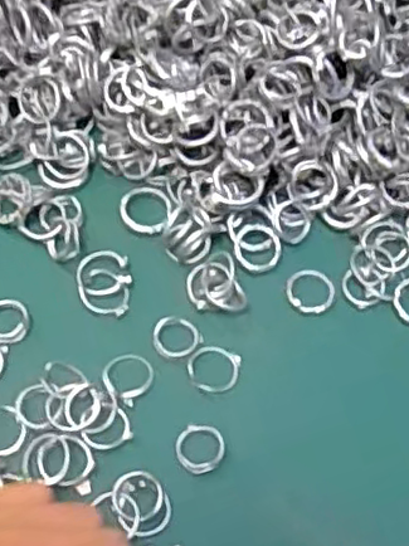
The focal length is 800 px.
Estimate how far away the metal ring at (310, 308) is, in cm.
36.6
